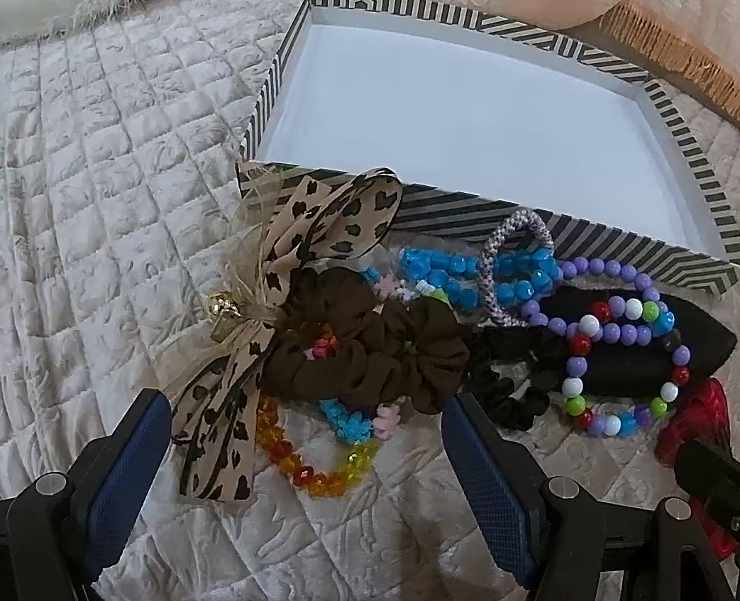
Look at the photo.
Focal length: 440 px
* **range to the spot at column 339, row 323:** 6.2 inches
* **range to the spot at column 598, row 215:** 9.9 inches
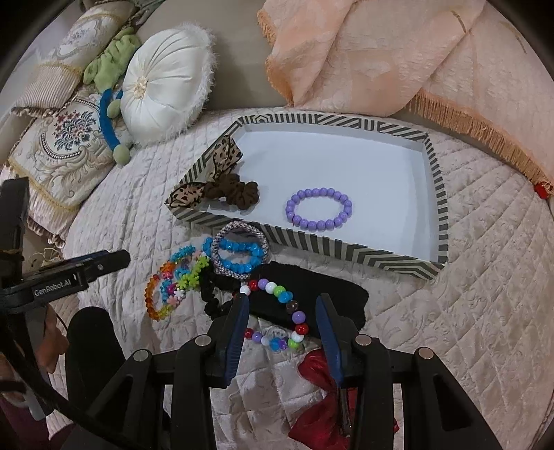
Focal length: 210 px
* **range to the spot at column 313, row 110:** 15.1 inches
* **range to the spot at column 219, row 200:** 10.9 inches
